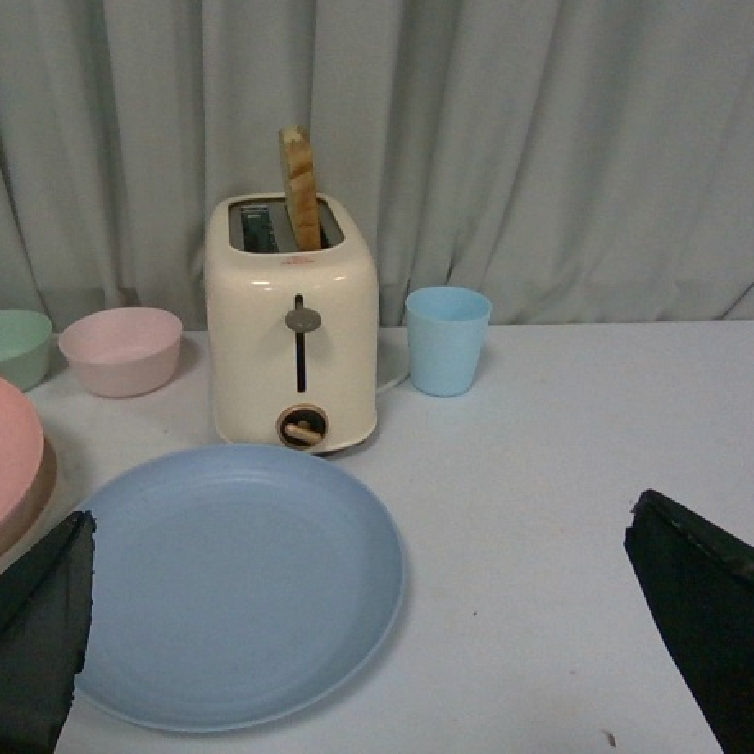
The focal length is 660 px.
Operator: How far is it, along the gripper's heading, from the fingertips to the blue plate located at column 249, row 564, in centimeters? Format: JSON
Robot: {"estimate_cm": 23.1}
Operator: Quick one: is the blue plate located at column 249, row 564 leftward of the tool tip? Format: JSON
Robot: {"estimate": true}
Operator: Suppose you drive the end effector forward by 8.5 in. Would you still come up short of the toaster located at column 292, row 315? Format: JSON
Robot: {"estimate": true}
